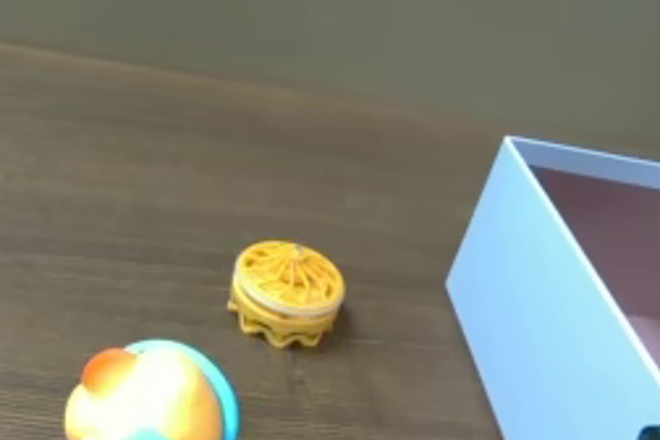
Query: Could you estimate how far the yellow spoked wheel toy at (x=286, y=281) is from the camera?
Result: Somewhere near 38.4 centimeters.
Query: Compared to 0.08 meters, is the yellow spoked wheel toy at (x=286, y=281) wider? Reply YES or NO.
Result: NO.
